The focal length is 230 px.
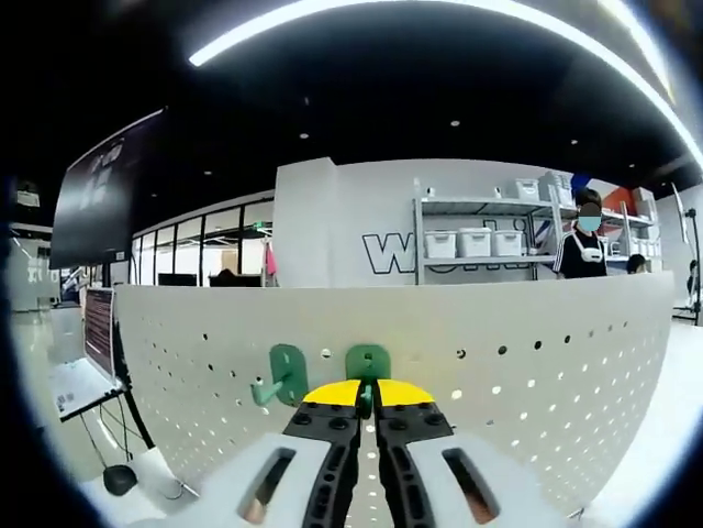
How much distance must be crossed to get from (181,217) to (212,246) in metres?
1.15

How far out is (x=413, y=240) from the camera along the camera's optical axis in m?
2.52

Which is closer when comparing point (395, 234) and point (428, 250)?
point (428, 250)

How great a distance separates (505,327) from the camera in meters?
0.11

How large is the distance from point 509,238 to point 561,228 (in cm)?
62.8

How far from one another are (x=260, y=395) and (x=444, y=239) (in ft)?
6.55

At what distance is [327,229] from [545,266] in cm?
264.3

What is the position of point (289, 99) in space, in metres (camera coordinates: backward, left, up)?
(-1.770, 0.754, 1.707)

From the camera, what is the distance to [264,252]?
246.7 centimetres

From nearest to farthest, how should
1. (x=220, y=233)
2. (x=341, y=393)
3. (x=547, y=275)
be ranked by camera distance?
(x=341, y=393) < (x=547, y=275) < (x=220, y=233)

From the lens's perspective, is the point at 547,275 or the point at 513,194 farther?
the point at 547,275

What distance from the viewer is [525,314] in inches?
4.27

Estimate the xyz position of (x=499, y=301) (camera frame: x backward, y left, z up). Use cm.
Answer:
(-11.2, -7.4, -1.7)

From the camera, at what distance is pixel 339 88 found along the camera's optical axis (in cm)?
171.3

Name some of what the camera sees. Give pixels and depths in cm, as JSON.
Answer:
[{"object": "hook", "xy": [367, 362], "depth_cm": 12.0}, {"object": "white pegboard", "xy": [527, 374], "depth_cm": 10.7}]

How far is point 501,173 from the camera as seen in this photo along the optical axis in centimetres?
236.9

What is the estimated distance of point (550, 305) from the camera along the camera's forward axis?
4.15 inches

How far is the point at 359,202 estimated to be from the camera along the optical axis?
263.9 centimetres
